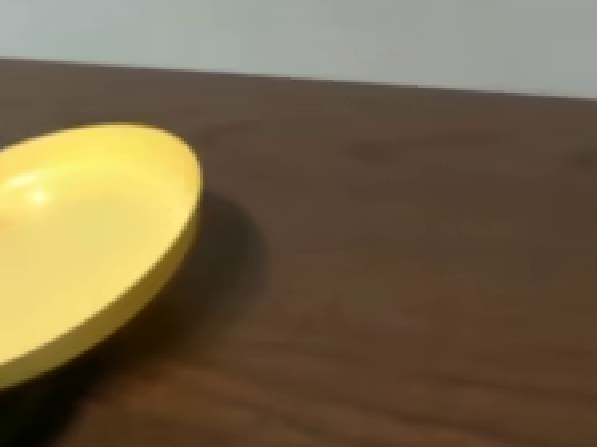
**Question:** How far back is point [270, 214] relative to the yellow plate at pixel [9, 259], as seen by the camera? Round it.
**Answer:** 6 centimeters

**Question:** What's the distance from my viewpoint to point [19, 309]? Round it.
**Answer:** 38 centimeters

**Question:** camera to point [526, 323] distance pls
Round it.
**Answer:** 39 centimeters

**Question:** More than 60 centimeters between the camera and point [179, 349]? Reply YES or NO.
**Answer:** NO

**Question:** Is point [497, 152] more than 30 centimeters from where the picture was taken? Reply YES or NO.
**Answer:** YES

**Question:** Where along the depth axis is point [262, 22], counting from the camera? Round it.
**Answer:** 63 centimeters

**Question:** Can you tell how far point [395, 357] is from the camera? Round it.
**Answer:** 37 centimeters

